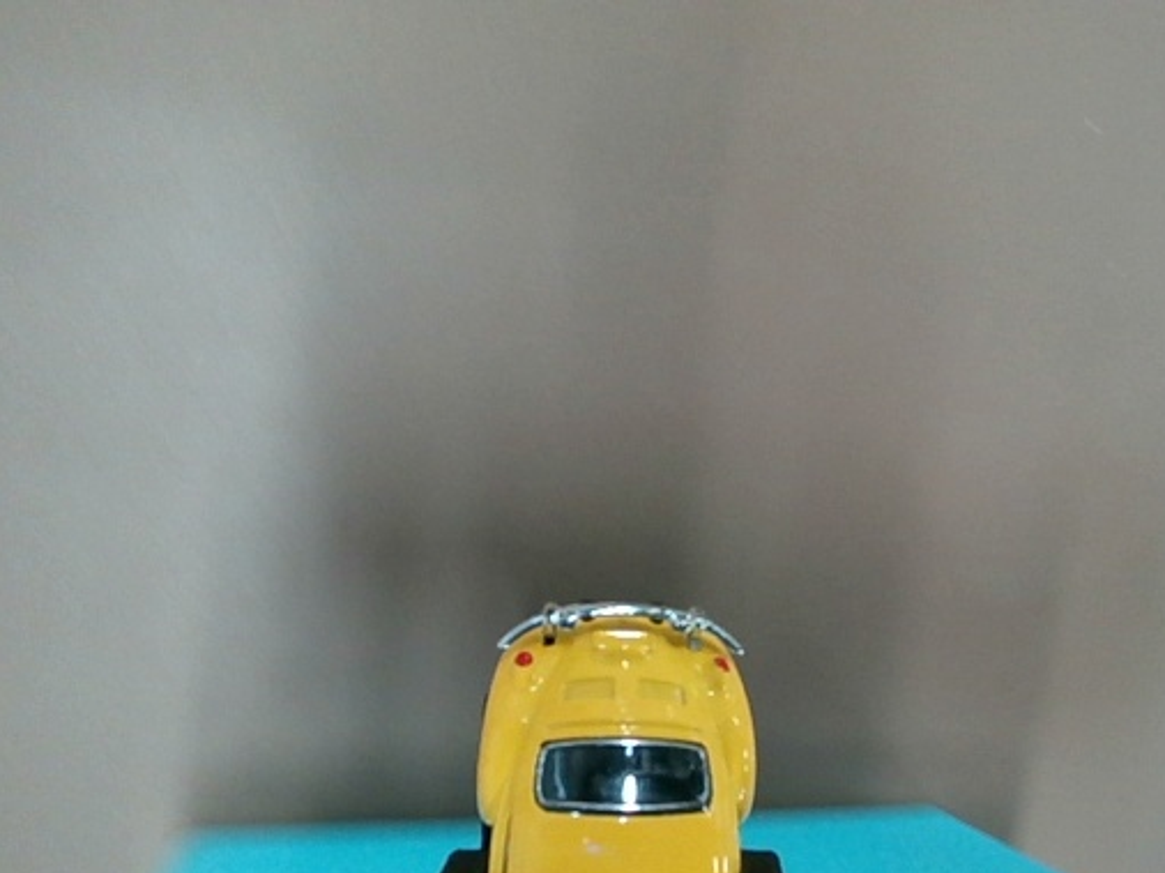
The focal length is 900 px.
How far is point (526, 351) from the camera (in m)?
0.298
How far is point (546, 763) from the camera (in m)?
0.137
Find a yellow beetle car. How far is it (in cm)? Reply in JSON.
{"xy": [618, 726], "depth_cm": 13.9}
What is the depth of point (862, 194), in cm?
32.8
